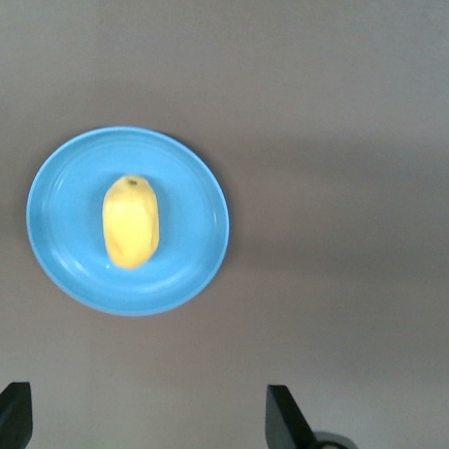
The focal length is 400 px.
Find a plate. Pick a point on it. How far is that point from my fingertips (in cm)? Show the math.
Where the fingertips would meet: pixel (152, 393), depth ≈ 16.4 cm
Plate: pixel (71, 184), depth ≈ 39.1 cm
Ahead = object depth − fingertip depth = 39.1 − 16.4 = 22.7 cm
Right of the fingertips ≈ -9.4 cm
Down from the fingertips ≈ -12.2 cm
Distance = √(ahead² + right² + down²) = √(22.7² + (-9.4)² + (-12.2)²) = 27.4 cm
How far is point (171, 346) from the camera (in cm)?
47.8
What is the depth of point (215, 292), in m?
0.444
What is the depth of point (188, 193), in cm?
39.0
